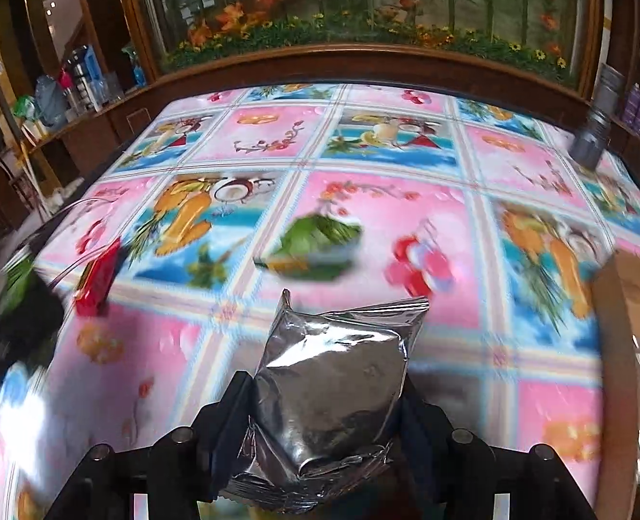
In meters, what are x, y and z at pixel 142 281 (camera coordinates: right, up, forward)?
(-0.124, -0.012, 0.180)

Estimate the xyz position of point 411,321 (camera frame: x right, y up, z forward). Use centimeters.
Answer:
(3.6, -2.4, 11.1)

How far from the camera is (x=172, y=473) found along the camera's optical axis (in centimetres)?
4.9

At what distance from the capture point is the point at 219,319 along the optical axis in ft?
0.51

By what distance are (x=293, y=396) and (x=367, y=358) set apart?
0.03 meters

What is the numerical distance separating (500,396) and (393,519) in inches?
2.97

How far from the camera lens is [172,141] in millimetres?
336

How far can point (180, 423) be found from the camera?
0.12 m

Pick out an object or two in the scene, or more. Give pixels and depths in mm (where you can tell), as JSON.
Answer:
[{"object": "grey can", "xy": [594, 127]}, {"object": "cardboard box", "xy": [637, 334]}, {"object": "silver foil packet", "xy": [329, 387], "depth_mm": 95}]

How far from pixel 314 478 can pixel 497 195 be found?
234mm

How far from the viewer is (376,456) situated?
81 millimetres

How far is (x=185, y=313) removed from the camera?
0.16m

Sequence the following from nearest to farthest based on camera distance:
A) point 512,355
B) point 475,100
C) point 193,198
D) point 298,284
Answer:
point 512,355, point 298,284, point 193,198, point 475,100

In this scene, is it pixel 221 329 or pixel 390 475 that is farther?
pixel 221 329

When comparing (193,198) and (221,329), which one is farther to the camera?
(193,198)

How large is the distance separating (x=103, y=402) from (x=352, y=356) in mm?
148

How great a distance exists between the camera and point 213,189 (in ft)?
0.79

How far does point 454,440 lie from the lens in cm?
6.3
